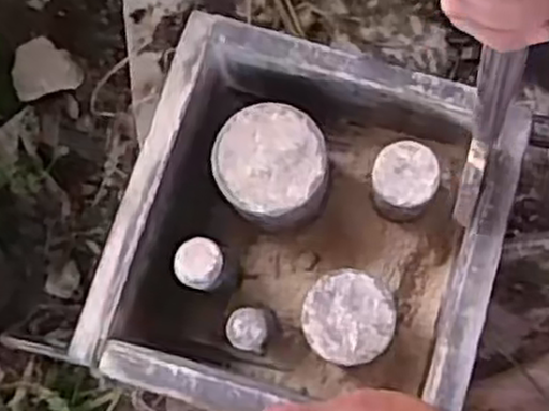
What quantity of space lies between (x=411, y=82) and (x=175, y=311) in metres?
0.23

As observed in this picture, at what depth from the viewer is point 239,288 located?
607 millimetres

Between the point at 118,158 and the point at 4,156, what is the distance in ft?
0.30

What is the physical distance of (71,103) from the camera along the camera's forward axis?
68.9 cm

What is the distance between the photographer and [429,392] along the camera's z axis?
509mm

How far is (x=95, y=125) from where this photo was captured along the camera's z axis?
27.13 inches

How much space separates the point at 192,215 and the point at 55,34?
0.672 feet

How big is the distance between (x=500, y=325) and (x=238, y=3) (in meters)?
0.34

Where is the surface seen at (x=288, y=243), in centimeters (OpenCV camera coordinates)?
(1.1, 2.7, 61.8)

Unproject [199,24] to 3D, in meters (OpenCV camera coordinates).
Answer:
(-0.051, -0.124, 0.562)

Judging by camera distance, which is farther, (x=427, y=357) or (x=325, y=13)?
(x=325, y=13)

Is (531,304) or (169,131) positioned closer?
(169,131)

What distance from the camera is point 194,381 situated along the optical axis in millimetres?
523

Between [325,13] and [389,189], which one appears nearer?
[389,189]

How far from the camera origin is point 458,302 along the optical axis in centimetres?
51.7

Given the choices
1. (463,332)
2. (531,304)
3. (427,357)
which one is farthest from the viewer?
(531,304)

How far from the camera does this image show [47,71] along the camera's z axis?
676mm

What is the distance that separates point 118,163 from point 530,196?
337 mm

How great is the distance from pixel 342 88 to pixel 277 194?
89 mm

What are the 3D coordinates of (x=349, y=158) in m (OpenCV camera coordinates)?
(0.057, -0.036, 0.626)

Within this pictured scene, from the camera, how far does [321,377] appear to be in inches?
23.46

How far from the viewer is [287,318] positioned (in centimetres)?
59.1

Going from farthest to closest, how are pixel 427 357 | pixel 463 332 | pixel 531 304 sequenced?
pixel 531 304
pixel 427 357
pixel 463 332
